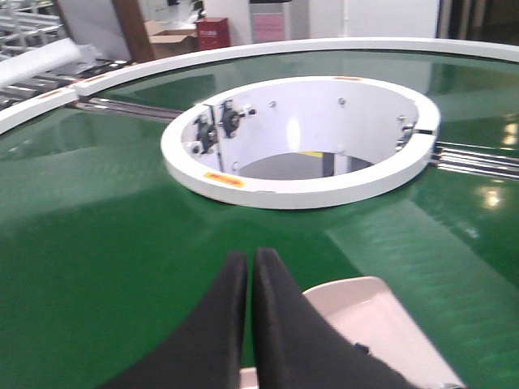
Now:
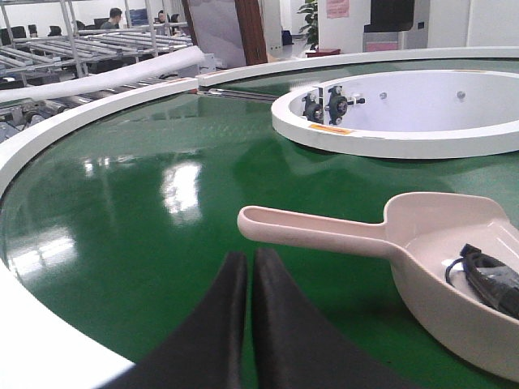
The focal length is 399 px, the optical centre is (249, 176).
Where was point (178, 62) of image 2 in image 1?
[50, 62]
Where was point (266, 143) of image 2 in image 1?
[160, 190]
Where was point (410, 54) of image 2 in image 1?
[295, 46]
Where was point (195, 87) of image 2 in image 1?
[74, 98]
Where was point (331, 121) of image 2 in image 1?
[225, 135]
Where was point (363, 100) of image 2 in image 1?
[254, 111]
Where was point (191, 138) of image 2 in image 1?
[76, 189]
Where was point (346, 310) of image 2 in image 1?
out of view
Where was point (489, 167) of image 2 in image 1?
[369, 214]
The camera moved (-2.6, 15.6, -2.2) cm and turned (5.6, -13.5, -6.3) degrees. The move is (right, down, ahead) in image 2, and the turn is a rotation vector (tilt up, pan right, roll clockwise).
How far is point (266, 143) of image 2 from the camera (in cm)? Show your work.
In image 1: (160, 190)
Lens distortion: small
Corrected for the turn = (160, 190) rotated by (-5.6, 13.5, 6.3) degrees = (252, 224)
Shift in y = 224 - 143 = 81 px
Pixels from centre = 224 - 176 = 48 px
Depth = (focal length × move down - pixels from centre × move ahead) / shift = (399 × 15.6 - 48 × (-2.2)) / 81 = (6224.4 - (-105.6)) / 81 = 6330 / 81 = 78.1 cm
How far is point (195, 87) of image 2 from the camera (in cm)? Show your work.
In image 1: (74, 98)
Lens distortion: small
Corrected for the turn = (74, 98) rotated by (-5.6, 13.5, 6.3) degrees = (186, 130)
Shift in y = 130 - 87 = 43 px
Pixels from centre = 130 - 176 = -46 px
Depth = (focal length × move down - pixels from centre × move ahead) / shift = (399 × 15.6 - (-46) × (-2.2)) / 43 = (6224.4 - 101.2) / 43 = 6123.2 / 43 = 142.4 cm
